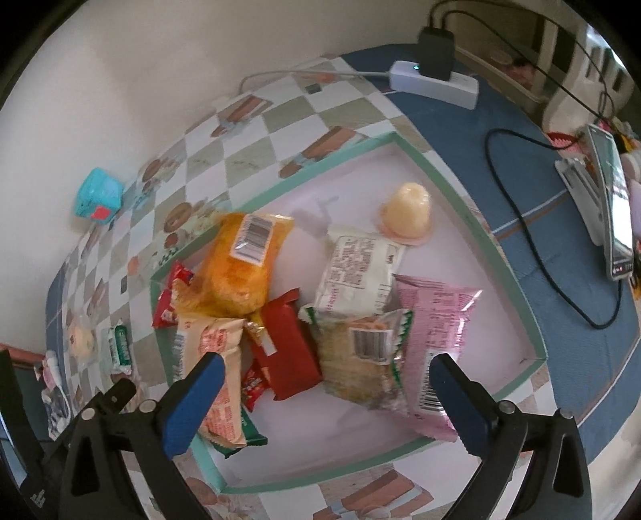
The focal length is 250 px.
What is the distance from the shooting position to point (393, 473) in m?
0.149

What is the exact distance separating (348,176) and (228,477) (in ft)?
1.061

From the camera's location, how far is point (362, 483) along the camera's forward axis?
0.499 feet

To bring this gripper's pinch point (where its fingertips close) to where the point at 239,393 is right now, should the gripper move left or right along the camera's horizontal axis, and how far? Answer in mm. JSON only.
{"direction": "left", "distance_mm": 62}

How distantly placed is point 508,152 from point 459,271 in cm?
16.7

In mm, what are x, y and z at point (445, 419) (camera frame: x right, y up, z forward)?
(73, -84, 120)

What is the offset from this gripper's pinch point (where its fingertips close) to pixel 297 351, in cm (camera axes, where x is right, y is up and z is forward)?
(-2.0, -1.1, 3.4)

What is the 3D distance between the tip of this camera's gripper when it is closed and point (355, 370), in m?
0.022

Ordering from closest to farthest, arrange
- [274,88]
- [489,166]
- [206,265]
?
[206,265], [489,166], [274,88]

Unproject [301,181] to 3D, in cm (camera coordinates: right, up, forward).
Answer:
(-2.1, 9.1, 20.8)

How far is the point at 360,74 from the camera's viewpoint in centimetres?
25.4

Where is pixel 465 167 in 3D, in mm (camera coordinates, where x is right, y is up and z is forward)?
(139, 113, 197)

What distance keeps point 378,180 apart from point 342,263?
0.307 ft

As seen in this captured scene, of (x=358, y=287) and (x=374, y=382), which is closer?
(x=374, y=382)

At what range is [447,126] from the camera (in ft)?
0.699

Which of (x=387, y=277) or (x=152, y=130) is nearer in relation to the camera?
(x=387, y=277)

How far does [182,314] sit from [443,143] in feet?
0.958

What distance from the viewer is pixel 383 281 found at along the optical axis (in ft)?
0.558

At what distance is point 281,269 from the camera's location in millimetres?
212

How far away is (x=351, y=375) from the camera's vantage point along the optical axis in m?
0.137

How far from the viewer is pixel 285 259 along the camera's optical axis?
214mm

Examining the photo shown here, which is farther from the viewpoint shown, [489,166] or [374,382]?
[489,166]

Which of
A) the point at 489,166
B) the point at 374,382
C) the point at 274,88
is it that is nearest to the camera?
the point at 374,382

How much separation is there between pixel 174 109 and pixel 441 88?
0.413 m

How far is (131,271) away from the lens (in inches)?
10.85

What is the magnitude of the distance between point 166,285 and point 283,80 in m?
0.347

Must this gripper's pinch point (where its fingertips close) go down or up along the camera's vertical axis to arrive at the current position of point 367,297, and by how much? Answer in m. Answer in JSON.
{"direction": "up", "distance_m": 0.026}
